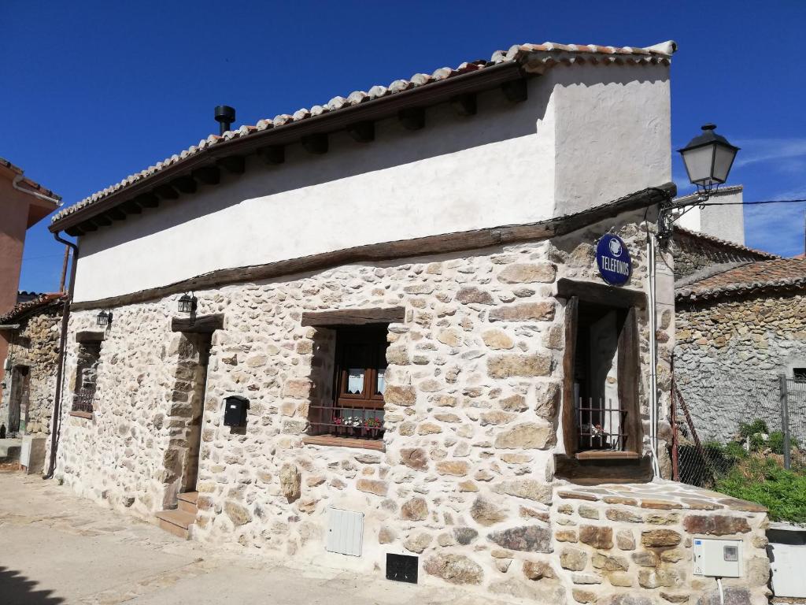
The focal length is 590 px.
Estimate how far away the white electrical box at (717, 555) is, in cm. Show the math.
Endpoints: (693, 558), (742, 558)
Physical span ≈ 35.6 cm
Span in pixels = 742 - 693 = 49 px
Distance from the camera = focal length · physical span / span in pixels = 590 · 35.6 / 49 = 428.7 cm
